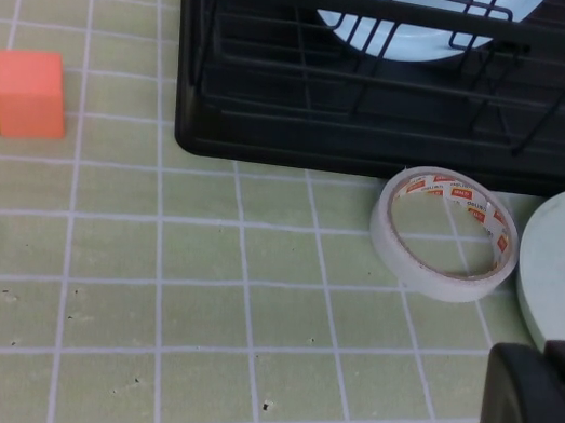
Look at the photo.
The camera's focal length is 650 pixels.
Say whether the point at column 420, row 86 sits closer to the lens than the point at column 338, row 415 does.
no
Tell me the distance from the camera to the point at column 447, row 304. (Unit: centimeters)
40.9 cm
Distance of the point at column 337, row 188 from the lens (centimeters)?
45.0 cm
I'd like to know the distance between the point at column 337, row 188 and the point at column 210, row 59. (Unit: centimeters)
12.3 cm
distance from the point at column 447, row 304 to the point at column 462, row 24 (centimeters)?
16.8 cm
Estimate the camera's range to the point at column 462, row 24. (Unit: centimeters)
36.7 cm
